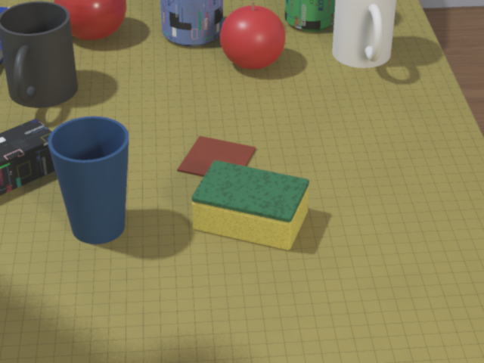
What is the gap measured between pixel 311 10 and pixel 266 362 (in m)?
0.521

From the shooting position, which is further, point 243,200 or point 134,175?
point 134,175

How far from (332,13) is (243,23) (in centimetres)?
15.0

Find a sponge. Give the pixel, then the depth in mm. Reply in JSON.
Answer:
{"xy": [250, 204], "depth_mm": 874}

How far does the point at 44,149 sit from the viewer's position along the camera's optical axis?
0.954 metres

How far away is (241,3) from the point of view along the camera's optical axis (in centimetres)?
125.2

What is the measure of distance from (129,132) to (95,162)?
0.205 metres

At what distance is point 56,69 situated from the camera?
41.15 inches

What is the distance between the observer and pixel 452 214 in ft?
3.031

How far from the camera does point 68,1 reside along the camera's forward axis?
1.130 meters

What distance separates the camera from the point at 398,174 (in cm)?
97.2

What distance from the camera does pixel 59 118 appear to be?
3.441 ft

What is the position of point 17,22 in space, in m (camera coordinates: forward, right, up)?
(1.072, -0.238, 0.169)

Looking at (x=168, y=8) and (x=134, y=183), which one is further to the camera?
(x=168, y=8)

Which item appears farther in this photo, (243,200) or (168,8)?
(168,8)

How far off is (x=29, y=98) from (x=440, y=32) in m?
1.930

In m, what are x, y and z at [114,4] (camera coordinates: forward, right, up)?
(1.140, -0.144, 0.199)

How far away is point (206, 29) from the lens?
3.778ft
